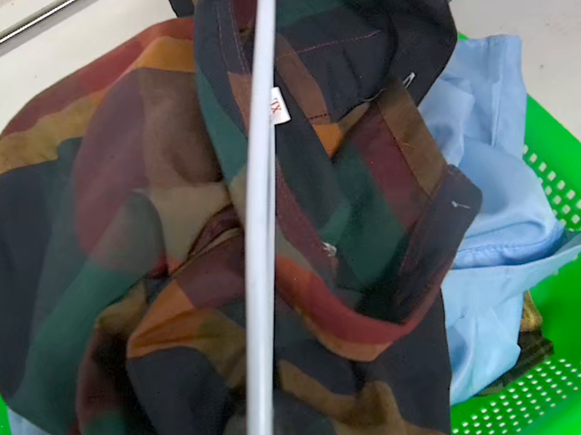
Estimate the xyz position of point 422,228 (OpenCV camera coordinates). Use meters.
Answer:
(0.061, 0.004, 0.236)

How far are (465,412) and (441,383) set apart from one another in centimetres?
9.4

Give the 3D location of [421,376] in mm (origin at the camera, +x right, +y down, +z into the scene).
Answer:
(57, 64, 230)

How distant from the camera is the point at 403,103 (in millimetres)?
267

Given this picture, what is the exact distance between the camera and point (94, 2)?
0.539 metres

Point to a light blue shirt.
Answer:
(494,190)

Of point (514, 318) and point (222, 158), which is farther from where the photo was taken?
point (514, 318)

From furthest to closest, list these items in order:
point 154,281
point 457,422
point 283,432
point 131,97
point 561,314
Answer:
point 561,314, point 457,422, point 131,97, point 154,281, point 283,432

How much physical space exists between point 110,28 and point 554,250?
47.0 centimetres

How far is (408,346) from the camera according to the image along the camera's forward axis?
0.232m

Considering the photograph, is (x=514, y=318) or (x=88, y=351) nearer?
(x=88, y=351)

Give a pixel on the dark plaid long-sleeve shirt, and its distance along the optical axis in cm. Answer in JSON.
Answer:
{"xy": [144, 225], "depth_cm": 20.9}

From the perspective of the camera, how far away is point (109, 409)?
0.200 m

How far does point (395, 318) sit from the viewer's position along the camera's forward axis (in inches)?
8.68

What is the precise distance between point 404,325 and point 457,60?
0.593 feet

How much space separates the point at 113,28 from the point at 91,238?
0.387 meters

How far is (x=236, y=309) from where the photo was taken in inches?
8.18

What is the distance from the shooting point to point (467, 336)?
0.938 feet

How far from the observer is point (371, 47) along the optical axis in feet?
0.975
